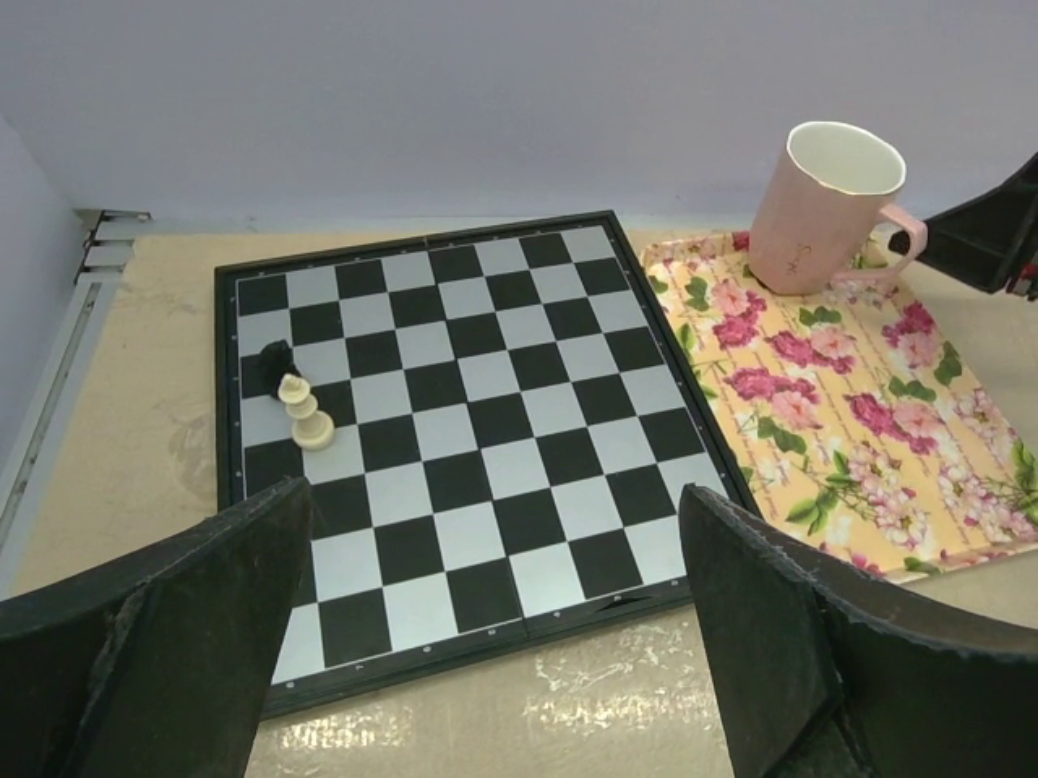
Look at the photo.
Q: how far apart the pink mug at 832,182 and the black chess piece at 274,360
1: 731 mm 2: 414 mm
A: 2
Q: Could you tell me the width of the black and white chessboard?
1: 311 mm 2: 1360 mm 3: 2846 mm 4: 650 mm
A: 1
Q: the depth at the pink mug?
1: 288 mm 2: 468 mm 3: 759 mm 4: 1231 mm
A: 2
